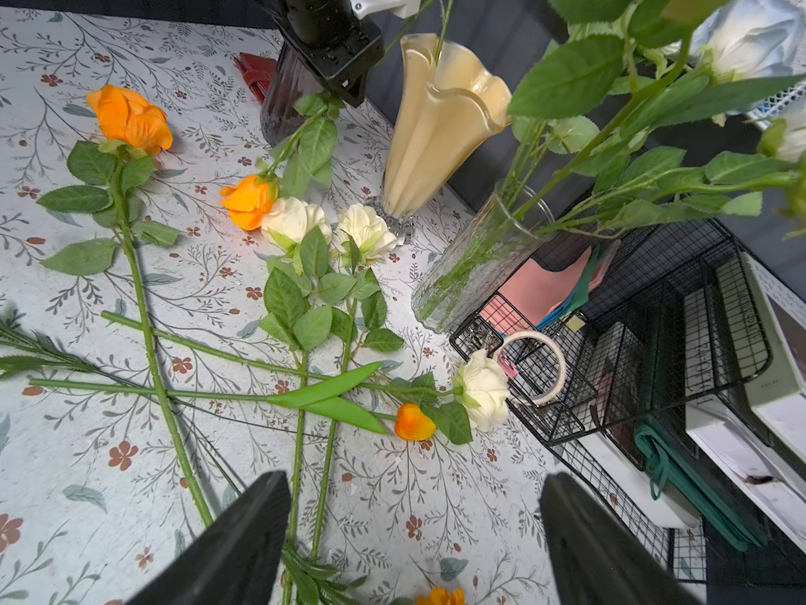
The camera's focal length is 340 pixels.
[INFO] the green stem located at <113, 185> side-to-side offset relative to the gripper: Left: 311 millimeters
[INFO] forward TCP travel left to the green stem located at <113, 185>: 286 millimeters
[INFO] the green stem located at <113, 185> up/down from approach axis (gripper frame): Up: 28 millimeters
